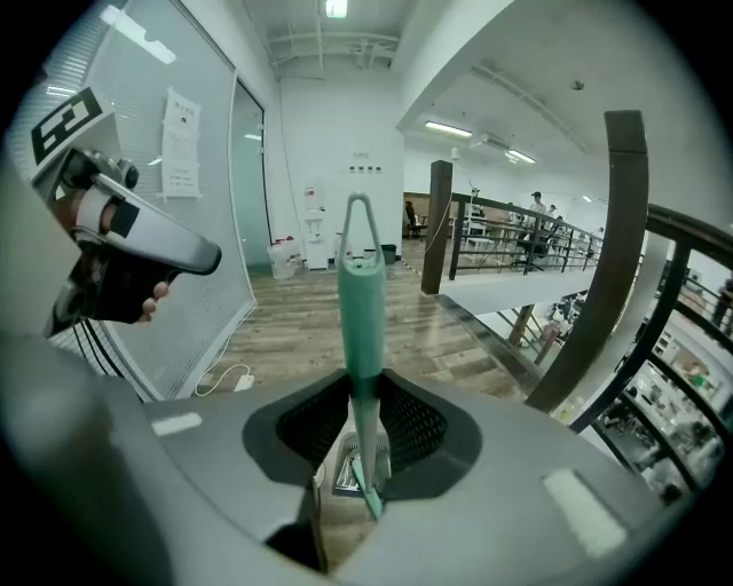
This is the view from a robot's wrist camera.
How much is the distance from the teal broom handle at (362,308) to the spot at pixel (337,187), in feet? Number only.
9
please estimate depth for the spot at pixel (387,175)
Give it in feet. Number only.
8
How far from the camera would you say the spot at pixel (214,288) is, in feet? Number only.
3
